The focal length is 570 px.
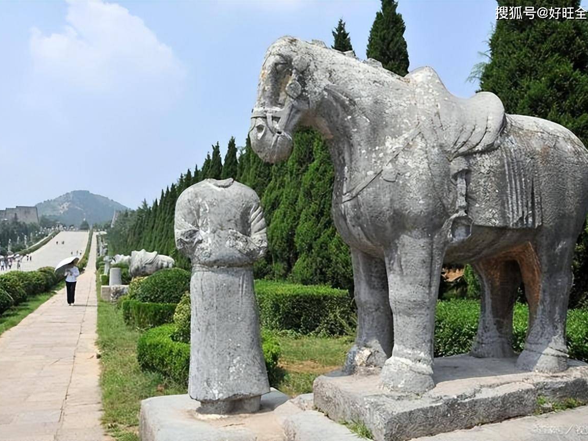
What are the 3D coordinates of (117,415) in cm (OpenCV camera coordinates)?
(-182, 200, 579)

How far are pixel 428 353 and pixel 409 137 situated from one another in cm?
127

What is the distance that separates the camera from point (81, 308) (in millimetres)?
18742

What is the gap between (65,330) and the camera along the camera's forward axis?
13052 millimetres

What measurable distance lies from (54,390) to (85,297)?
1739cm

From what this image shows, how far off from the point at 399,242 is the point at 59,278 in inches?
1349

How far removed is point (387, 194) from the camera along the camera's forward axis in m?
3.24

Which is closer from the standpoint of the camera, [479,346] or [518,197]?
[518,197]

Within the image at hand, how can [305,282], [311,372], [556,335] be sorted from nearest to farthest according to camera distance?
[556,335]
[311,372]
[305,282]

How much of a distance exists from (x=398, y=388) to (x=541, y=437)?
0.82 meters

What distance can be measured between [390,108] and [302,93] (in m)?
0.53

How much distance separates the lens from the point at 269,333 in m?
9.71

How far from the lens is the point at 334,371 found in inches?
154

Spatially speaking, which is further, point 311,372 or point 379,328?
point 311,372

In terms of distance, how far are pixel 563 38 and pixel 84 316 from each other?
13853 millimetres

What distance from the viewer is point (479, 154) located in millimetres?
3432

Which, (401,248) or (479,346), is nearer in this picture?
(401,248)

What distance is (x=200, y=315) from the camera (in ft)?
12.2

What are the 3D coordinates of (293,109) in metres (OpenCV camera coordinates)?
(0.00, -0.65, 3.30)

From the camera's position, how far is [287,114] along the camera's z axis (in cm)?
329

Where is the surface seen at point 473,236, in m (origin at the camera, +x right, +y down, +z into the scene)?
(1.09, 0.10, 3.47)

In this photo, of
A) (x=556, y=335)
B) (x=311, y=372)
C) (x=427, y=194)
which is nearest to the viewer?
(x=427, y=194)

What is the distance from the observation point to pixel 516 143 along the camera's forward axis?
359 centimetres
